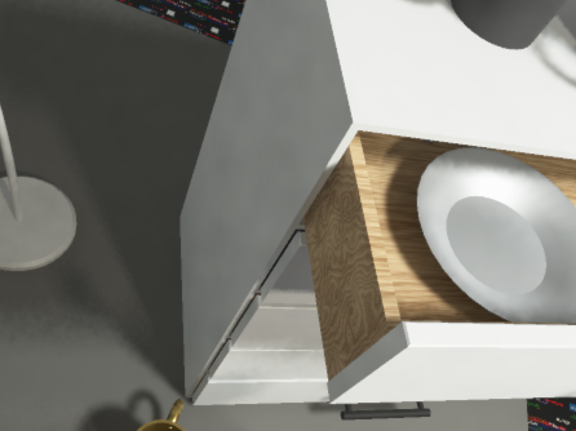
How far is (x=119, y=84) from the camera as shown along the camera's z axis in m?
0.948

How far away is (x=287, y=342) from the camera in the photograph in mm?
544

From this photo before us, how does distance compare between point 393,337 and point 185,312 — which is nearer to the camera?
point 393,337

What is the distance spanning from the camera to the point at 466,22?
390 millimetres

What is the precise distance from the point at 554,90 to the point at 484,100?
0.209 feet

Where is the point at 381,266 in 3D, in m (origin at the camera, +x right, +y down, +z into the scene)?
(0.047, 0.026, 0.291)

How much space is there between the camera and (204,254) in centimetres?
65.2

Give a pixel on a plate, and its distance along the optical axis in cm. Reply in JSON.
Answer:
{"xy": [509, 236], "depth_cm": 43.5}

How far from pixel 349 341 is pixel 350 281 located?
0.032 metres

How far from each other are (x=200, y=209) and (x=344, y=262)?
395mm

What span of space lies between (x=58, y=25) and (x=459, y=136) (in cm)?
85.0

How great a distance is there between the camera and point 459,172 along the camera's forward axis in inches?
17.35

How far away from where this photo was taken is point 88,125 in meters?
0.884

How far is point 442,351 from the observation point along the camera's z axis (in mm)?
262

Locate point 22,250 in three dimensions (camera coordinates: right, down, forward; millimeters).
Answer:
(-335, 45, 724)

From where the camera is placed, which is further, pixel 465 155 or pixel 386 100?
pixel 465 155

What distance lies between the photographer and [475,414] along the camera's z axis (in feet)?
2.704

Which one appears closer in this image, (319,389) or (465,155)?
(465,155)
